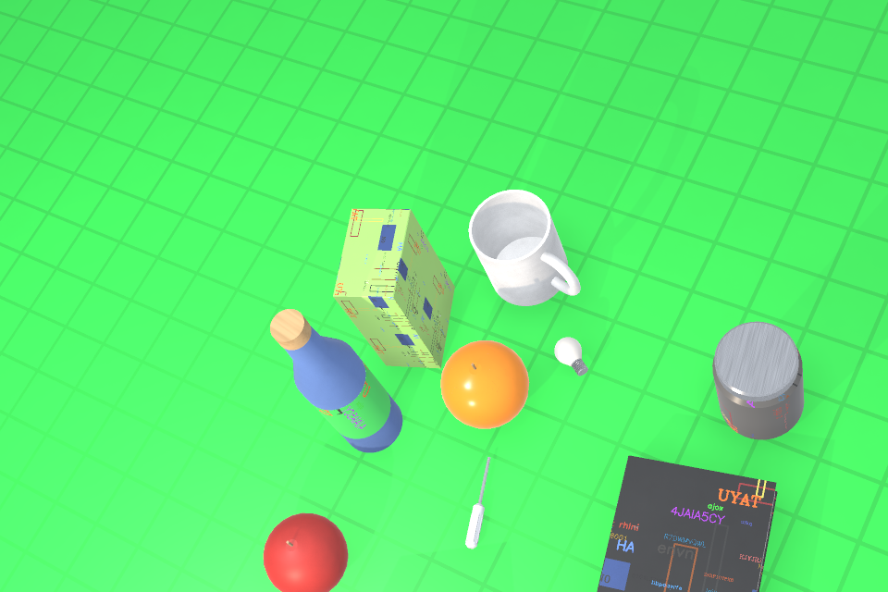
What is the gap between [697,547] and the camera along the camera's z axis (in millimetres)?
1085

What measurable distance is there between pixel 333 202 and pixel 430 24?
244 mm

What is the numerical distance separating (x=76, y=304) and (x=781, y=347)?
0.770 m

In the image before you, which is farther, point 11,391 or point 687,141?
point 11,391

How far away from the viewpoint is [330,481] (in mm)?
1232

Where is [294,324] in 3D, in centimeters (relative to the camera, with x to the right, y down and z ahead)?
(-12.3, 2.3, 104.7)

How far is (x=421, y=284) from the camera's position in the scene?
1188mm

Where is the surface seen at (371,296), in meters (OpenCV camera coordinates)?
(-0.064, 0.000, 1.123)

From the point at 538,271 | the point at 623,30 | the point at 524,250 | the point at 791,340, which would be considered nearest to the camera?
the point at 791,340

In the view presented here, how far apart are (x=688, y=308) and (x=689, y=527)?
223mm

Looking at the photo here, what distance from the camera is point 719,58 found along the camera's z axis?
132.9 cm

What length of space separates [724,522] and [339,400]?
349 mm

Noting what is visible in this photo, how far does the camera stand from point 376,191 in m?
1.368

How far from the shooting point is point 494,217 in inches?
48.92

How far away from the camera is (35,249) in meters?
1.458

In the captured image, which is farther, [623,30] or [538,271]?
[623,30]

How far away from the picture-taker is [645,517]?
1.109 m
